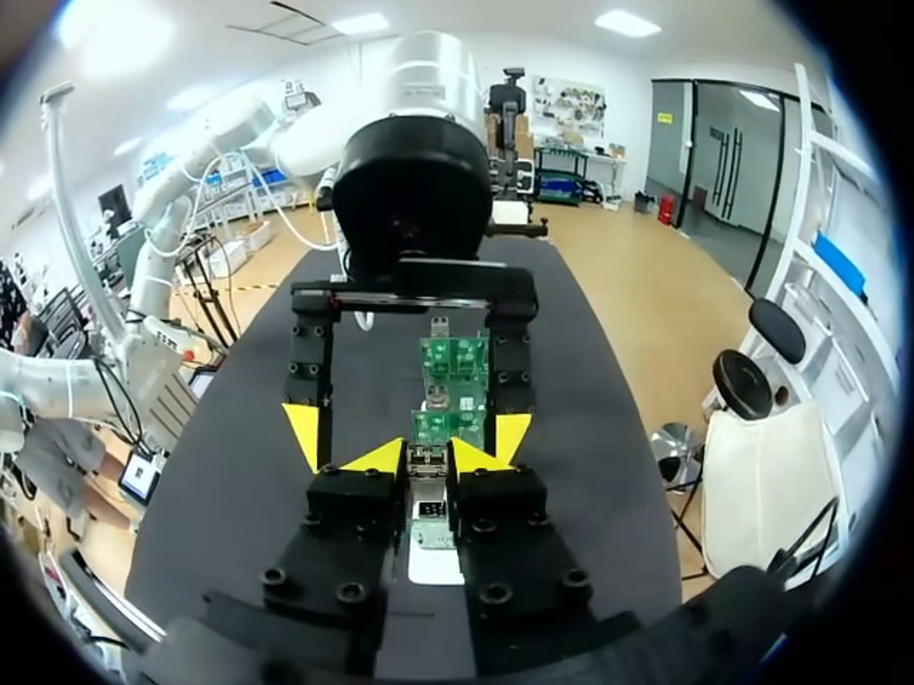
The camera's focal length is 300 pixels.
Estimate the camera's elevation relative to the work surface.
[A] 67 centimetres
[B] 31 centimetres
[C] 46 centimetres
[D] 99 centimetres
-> [B] 31 centimetres
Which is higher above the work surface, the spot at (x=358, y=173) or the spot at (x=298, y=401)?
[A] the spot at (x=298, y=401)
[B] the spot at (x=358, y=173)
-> [B] the spot at (x=358, y=173)
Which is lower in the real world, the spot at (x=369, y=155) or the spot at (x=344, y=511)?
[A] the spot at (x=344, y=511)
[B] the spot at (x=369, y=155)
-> [A] the spot at (x=344, y=511)
